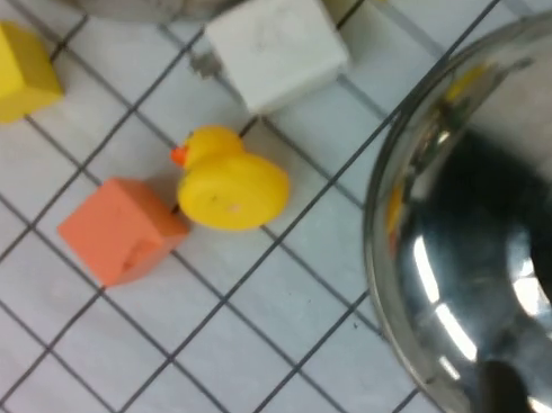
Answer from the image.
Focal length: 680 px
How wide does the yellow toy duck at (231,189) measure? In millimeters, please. 52 mm
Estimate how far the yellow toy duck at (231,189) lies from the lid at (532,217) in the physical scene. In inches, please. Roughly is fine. 5 in
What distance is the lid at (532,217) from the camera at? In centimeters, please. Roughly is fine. 27 cm
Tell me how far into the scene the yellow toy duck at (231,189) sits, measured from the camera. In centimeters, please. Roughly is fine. 30 cm
